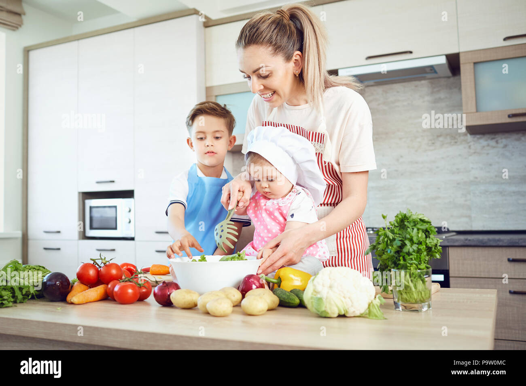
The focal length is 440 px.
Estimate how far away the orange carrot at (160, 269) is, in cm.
143.7
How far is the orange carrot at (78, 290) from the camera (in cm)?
100.2
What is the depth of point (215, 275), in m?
0.92
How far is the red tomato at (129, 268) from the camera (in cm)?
131.5
